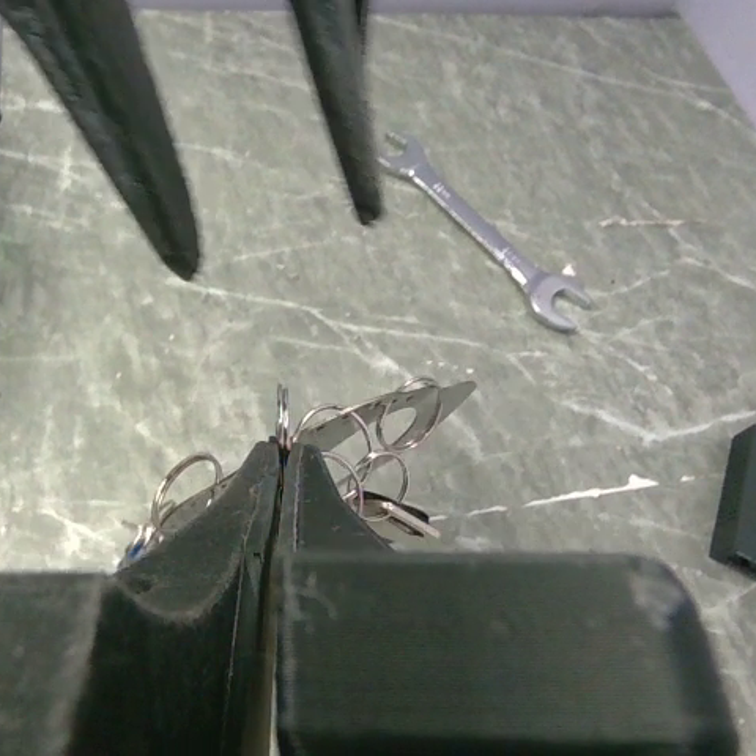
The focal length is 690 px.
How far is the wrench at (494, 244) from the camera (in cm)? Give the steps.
Actual size ≈ 17.9 cm
Edge pixels: (391, 155), (554, 296)
Apparent size = √((554 − 391)² + (296 − 155)²) = 216 px
Distance = focal length × actual size ÷ apparent size = 690 × 17.9 ÷ 216 = 57.2 cm
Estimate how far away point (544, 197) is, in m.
0.583
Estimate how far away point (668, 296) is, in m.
0.549
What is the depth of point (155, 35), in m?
0.612
